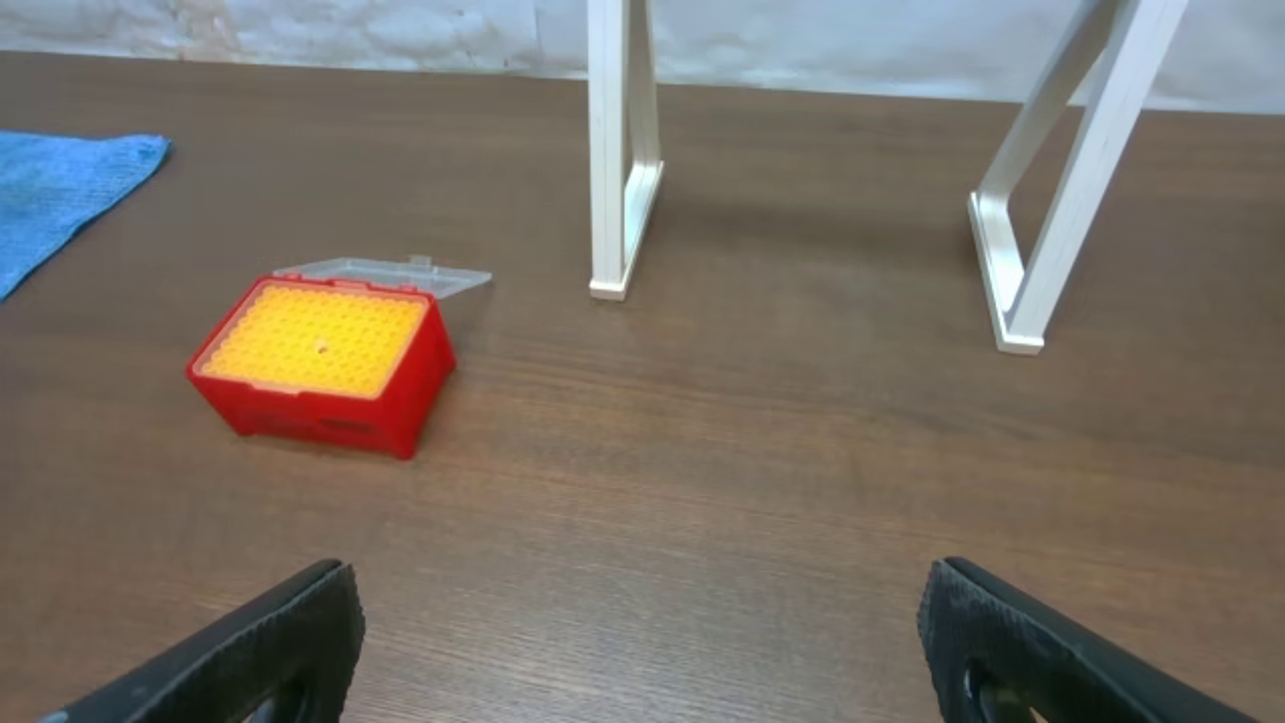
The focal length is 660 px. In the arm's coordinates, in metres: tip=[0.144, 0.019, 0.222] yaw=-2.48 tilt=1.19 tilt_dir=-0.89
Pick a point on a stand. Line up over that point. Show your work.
Stand: at (607, 165)
Where the gripper would land: below the image
Offset right in the image ≈ -0.034 m
Offset up in the image ≈ 0.329 m
Image right, in the arm's axes = (cos(yaw), sin(yaw)) = (cos(-2.48), sin(-2.48)) = (-0.789, -0.614)
Image up, in the arm's axes = (-sin(yaw), cos(yaw)) = (0.614, -0.789)
Move = offset right · image right + offset up · image up = -0.034 · (-0.789, -0.614) + 0.329 · (0.614, -0.789) = (0.229, -0.239) m
Target = tip + move = (0.144, 0.019) + (0.229, -0.239) = (0.373, -0.220) m
Length of the move = √(0.229² + (-0.239)²) = 0.331 m
Lined up to begin with (within 0.02 m)? 0.331 ≥ 0.02, so no
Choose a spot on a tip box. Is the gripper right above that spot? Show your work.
Tip box: at (324, 362)
Where the gripper would land: below the image
Offset right in the image ≈ -0.191 m
Offset up in the image ≈ 0.197 m
Image right, in the arm's axes = (cos(yaw), sin(yaw)) = (cos(-2.48), sin(-2.48)) = (-0.789, -0.614)
Image up, in the arm's axes = (-sin(yaw), cos(yaw)) = (0.614, -0.789)
Move = offset right · image right + offset up · image up = -0.191 · (-0.789, -0.614) + 0.197 · (0.614, -0.789) = (0.272, -0.038) m
Target = tip + move = (0.144, 0.019) + (0.272, -0.038) = (0.416, -0.019) m
Length of the move = √(0.272² + (-0.038)²) = 0.275 m
Lined up (within 0.02 m)? 0.275 ≥ 0.02, so no
